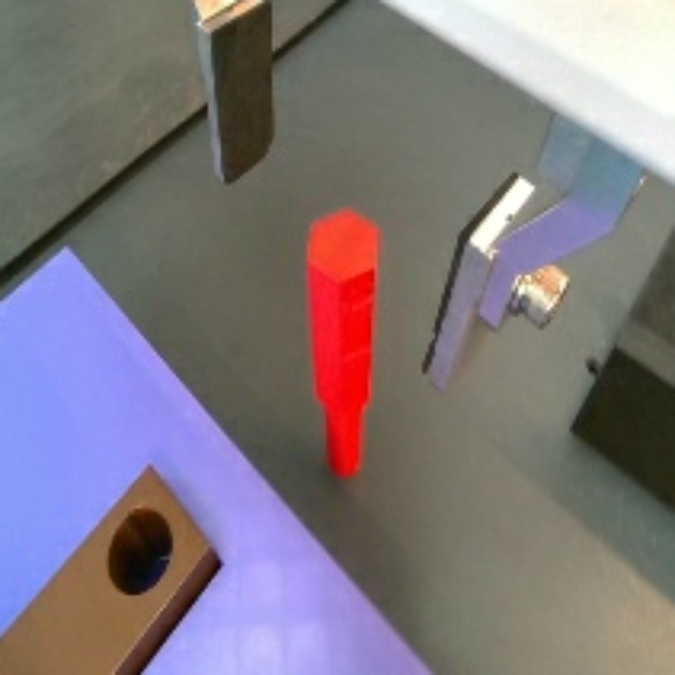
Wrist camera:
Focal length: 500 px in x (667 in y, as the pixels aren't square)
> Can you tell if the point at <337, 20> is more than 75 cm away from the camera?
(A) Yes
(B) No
B
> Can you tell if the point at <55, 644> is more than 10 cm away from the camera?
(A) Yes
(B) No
A
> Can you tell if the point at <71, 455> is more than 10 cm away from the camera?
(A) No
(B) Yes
B
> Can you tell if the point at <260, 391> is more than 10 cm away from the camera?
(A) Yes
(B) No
A
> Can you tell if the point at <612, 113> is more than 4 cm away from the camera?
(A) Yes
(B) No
A
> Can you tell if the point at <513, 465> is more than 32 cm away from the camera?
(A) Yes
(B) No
B
